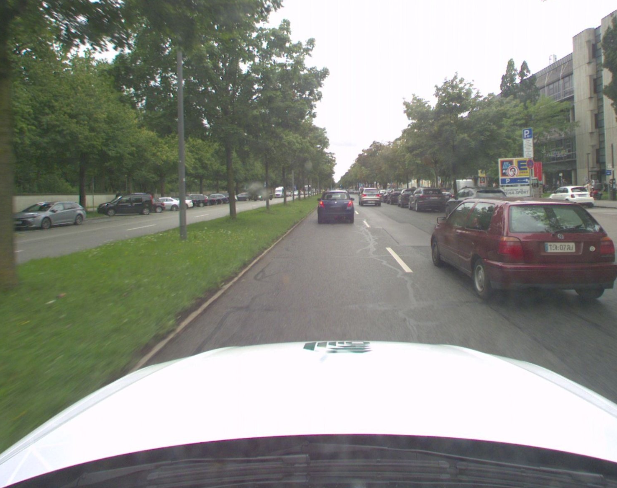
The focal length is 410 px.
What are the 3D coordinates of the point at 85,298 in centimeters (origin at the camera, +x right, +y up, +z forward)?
(-255, -58, 496)

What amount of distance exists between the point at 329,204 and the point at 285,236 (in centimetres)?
510

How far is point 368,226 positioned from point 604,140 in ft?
154

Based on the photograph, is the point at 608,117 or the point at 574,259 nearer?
the point at 574,259

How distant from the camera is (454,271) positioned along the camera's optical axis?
7.50m

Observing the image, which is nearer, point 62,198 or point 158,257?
point 158,257

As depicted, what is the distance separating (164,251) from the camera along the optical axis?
932cm

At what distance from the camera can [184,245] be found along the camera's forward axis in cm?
1013

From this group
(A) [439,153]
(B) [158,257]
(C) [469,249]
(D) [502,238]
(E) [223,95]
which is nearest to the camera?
(D) [502,238]

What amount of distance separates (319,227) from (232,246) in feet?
24.2

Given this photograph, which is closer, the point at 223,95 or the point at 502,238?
the point at 502,238

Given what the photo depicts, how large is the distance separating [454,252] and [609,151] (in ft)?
167

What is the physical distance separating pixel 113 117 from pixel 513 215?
31.8 metres

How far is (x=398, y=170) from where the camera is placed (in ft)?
154

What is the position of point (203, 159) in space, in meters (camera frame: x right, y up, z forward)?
(-14.16, 11.37, 54.95)

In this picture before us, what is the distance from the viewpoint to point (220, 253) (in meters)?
8.45

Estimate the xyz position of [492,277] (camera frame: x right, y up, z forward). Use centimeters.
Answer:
(231, -40, 507)

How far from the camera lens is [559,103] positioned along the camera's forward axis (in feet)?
148

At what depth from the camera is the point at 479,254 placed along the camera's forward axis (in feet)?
18.1

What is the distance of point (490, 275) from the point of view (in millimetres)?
5237

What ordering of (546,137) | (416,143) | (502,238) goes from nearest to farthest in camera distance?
(502,238), (416,143), (546,137)

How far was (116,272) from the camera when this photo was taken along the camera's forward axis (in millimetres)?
6698

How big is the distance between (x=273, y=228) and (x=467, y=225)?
8.29 m
